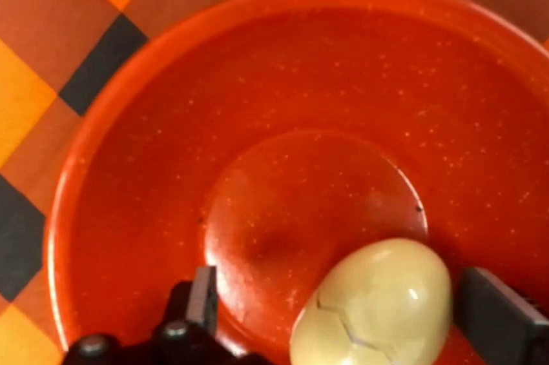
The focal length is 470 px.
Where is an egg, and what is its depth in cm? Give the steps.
Position in the image: (371, 329)
Opposite edges: (297, 319), (451, 315)
Size in the image = sqrt((451 - 297)^2 + (319 - 315)^2) = 154 px
True size: about 5.1 cm
Distance from the camera = focal length * true size / size in the image = 470 * 5.1 / 154 = 15.6 cm
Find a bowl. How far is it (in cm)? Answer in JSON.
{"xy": [319, 126], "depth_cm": 17.3}
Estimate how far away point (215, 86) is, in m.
0.150
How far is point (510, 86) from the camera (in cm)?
12.3
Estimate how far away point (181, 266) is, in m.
0.187
